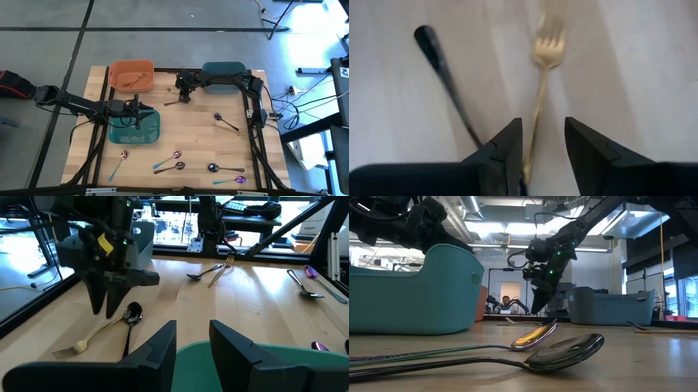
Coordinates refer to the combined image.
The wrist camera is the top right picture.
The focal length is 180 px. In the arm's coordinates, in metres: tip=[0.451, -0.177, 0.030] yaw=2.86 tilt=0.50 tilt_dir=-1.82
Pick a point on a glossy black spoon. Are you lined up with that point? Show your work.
Glossy black spoon: pixel (445, 81)
Spot straight below the gripper: (538, 127)
Offset right in the image ≈ -0.071 m
Offset up in the image ≈ 0.035 m
Image right, in the arm's axes = (cos(yaw), sin(yaw)) = (cos(2.86), sin(2.86)) = (-0.961, 0.278)
Image up, in the arm's axes = (-sin(yaw), cos(yaw)) = (-0.278, -0.961)
Move = offset right × image right + offset up × image up = -0.071 × (-0.961, 0.278) + 0.035 × (-0.278, -0.961) = (0.059, -0.053) m
Target = tip + move = (0.451, -0.177) + (0.059, -0.053) = (0.510, -0.230) m
Length of the move = √(0.059² + (-0.053)²) = 0.079 m
Lined up (within 0.02 m)? 0.079 ≥ 0.02, so no
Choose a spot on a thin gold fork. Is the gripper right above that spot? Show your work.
Thin gold fork: pixel (541, 93)
Spot straight below the gripper: (538, 127)
Offset right in the image ≈ 0.002 m
Offset up in the image ≈ 0.026 m
Image right, in the arm's axes = (cos(yaw), sin(yaw)) = (cos(2.86), sin(2.86)) = (-0.961, 0.278)
Image up, in the arm's axes = (-sin(yaw), cos(yaw)) = (-0.278, -0.961)
Move = offset right × image right + offset up × image up = 0.002 × (-0.961, 0.278) + 0.026 × (-0.278, -0.961) = (-0.009, -0.024) m
Target = tip + move = (0.451, -0.177) + (-0.009, -0.024) = (0.442, -0.201) m
Length of the move = √((-0.009)² + (-0.024)²) = 0.026 m
Lined up (within 0.02 m)? 0.026 ≥ 0.02, so no
